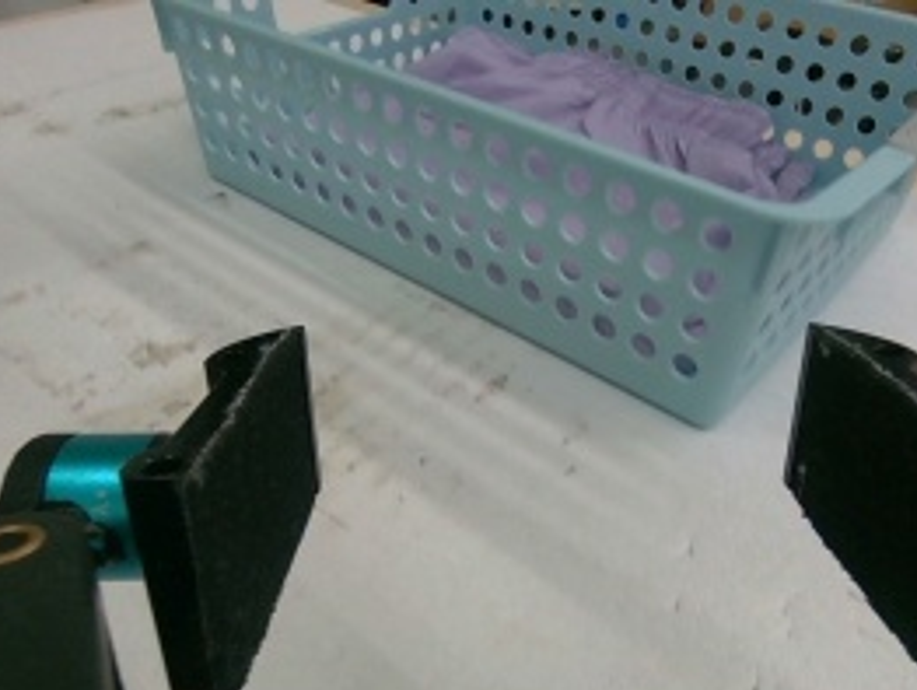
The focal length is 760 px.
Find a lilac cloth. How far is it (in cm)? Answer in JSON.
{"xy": [698, 131], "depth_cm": 35.4}
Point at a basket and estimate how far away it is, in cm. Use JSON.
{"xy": [659, 274], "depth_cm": 22.0}
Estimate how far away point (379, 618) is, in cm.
19.1
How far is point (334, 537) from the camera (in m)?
0.209
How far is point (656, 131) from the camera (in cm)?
35.3
